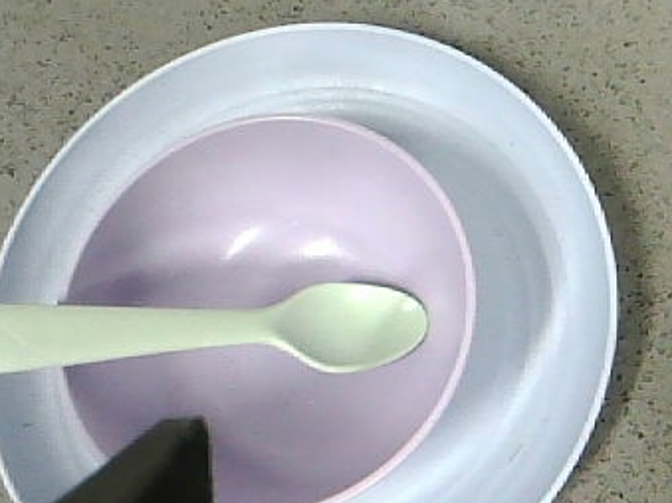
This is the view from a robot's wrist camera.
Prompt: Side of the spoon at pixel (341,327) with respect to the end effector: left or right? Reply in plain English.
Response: The spoon at pixel (341,327) is positioned to the gripper's left.

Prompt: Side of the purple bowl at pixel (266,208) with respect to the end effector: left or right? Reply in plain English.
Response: The purple bowl at pixel (266,208) is positioned to the gripper's left.

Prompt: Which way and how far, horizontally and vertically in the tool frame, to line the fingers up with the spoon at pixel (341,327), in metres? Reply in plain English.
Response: The in-plane displacement from the gripper axis to the spoon at pixel (341,327) amounts to 0.042 m left and 0.076 m down.

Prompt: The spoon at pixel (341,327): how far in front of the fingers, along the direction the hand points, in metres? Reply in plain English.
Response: The along-axis distance from the fingertips to the spoon at pixel (341,327) works out to 0.202 m.

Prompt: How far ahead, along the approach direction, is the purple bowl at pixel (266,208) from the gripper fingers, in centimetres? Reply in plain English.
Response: The approach depth from the fingertips to the purple bowl at pixel (266,208) is about 23.6 cm.

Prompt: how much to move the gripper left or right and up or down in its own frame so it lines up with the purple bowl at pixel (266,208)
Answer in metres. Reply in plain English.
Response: Aligning the claw with the purple bowl at pixel (266,208) in the tool frame takes 0.072 m left and 0.044 m down.

